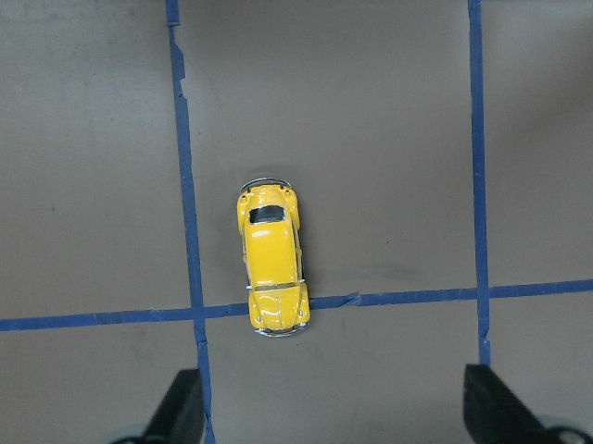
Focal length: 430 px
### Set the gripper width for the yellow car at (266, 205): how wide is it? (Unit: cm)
Approx. 4.4 cm

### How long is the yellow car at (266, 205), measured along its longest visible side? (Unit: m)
Approx. 0.131 m

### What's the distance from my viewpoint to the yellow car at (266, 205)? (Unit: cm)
Approx. 32.3 cm

